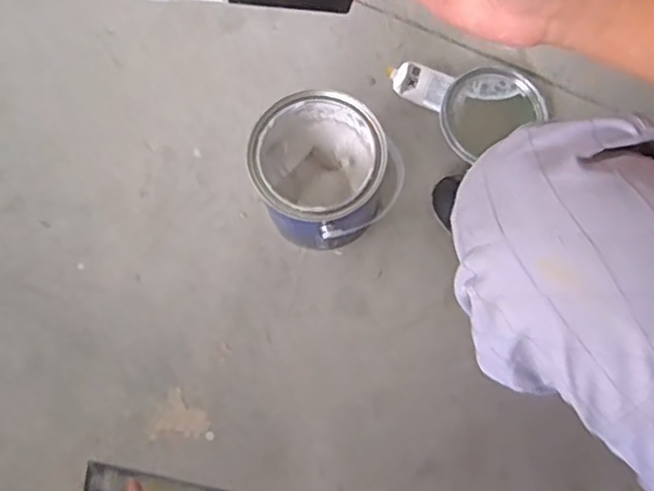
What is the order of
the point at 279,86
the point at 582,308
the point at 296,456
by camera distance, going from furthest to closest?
the point at 279,86
the point at 296,456
the point at 582,308

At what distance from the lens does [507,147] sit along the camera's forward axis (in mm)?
366

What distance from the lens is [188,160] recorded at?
83.1 centimetres

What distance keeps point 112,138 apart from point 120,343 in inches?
10.57

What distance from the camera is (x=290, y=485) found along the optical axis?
29.08 inches

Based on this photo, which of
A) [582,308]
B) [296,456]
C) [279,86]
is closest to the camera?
[582,308]

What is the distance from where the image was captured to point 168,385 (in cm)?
77.2

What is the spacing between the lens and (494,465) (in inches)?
29.17

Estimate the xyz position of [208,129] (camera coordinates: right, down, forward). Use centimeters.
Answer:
(-15.9, -15.5, 83.8)

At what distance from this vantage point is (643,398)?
1.114ft

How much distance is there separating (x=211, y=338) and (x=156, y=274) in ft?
0.348

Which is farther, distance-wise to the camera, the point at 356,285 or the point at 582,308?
the point at 356,285

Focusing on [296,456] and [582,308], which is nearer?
[582,308]

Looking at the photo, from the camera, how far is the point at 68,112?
0.843 m

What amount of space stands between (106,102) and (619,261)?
723 mm

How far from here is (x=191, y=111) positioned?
2.759 ft

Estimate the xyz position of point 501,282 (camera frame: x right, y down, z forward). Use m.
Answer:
(0.090, 0.019, 0.335)

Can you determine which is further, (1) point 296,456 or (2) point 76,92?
(2) point 76,92

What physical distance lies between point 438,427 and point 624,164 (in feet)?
1.596

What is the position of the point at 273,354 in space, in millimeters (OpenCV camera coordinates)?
(-65, 129, 777)

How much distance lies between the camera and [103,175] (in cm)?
82.2

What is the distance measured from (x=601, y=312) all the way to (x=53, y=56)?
2.633 ft

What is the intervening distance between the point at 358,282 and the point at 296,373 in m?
0.133
